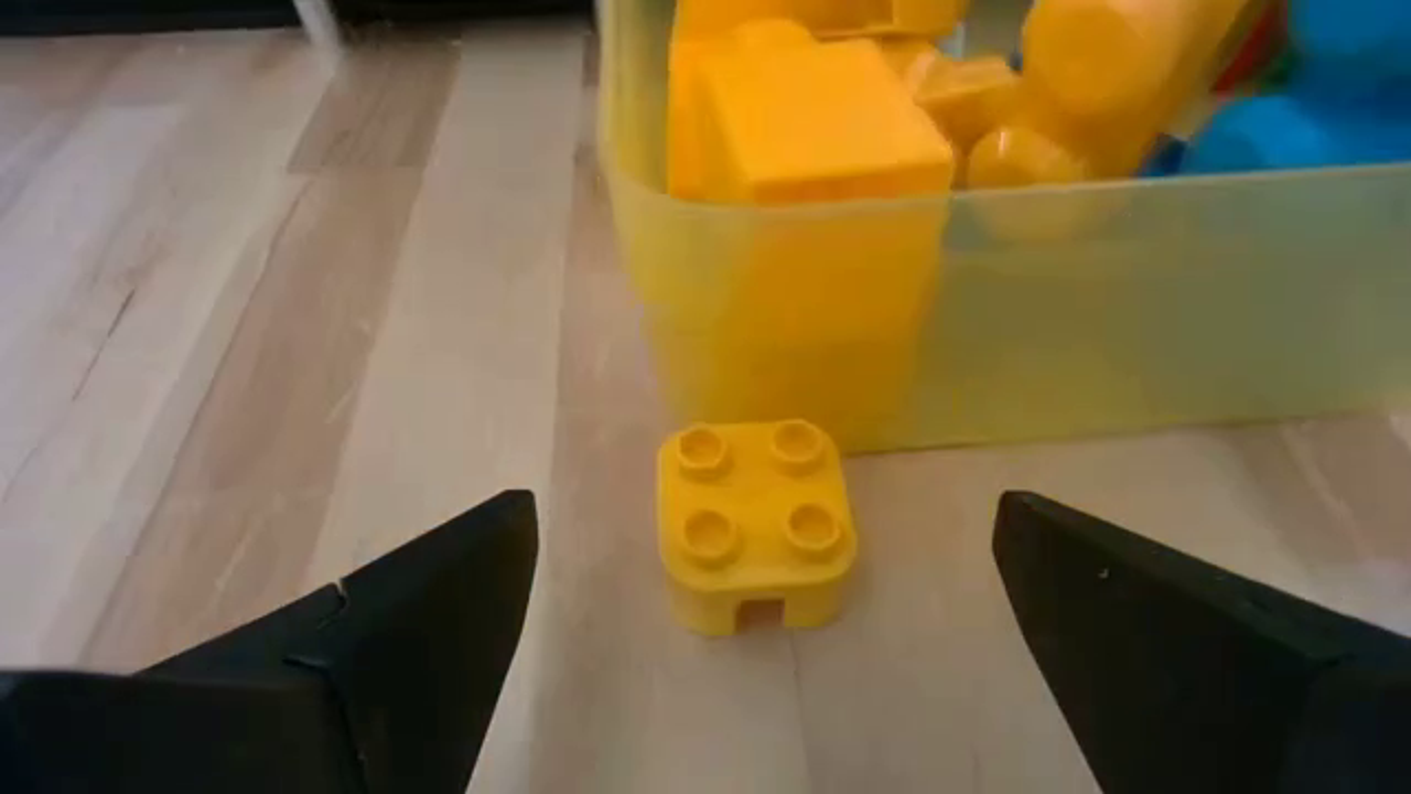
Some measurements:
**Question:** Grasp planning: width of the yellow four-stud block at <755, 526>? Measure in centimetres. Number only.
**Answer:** 3.2

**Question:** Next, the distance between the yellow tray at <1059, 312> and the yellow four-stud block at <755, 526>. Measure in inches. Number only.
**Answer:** 2.4

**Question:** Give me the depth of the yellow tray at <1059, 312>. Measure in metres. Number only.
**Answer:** 0.119

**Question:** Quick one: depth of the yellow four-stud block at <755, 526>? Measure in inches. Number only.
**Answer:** 4.6

